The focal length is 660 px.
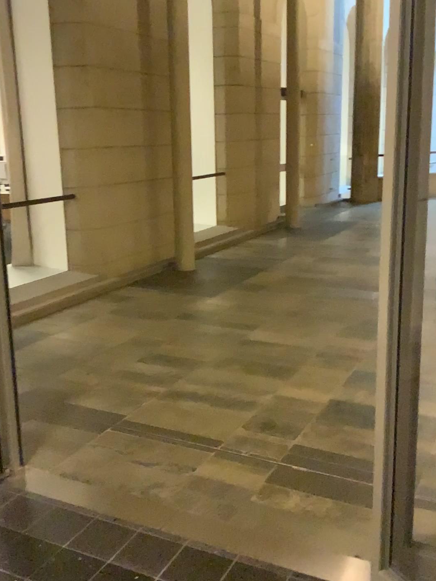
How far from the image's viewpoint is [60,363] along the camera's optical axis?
4341 mm

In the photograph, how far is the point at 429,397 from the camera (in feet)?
12.5

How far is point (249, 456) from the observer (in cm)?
309

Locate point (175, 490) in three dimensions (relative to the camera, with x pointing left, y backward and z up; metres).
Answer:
(0.18, -2.79, -0.84)

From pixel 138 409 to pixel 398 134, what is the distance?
90.6 inches

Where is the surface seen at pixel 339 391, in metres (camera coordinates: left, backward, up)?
(-0.70, -3.83, -0.58)

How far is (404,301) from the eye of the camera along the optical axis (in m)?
1.88

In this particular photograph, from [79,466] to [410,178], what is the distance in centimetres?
198

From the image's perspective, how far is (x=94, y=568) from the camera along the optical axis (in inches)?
90.9

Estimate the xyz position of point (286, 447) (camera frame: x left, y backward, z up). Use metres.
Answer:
(-0.33, -3.18, -0.75)

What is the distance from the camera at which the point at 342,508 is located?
267 centimetres

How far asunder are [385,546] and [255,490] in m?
0.72

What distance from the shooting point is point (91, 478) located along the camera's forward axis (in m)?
2.89

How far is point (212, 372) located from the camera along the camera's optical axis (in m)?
4.13

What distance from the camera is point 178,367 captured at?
13.9ft
